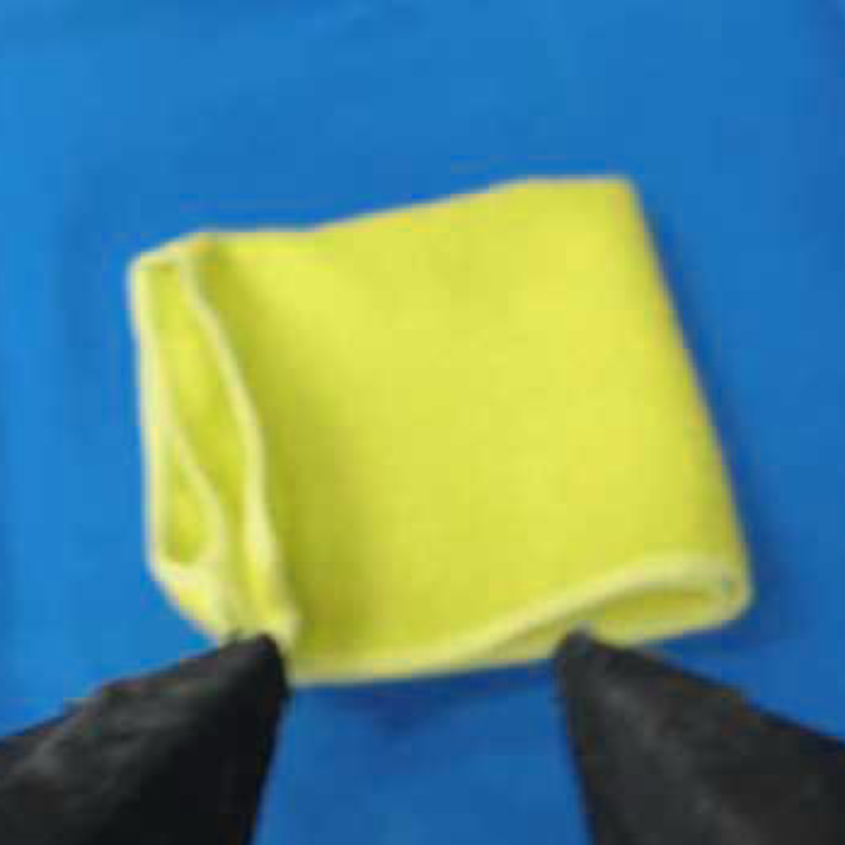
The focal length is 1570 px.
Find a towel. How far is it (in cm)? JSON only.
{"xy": [432, 453], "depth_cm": 40.2}
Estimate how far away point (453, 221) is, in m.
0.45
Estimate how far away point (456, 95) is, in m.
0.51
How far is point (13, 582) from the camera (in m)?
0.41
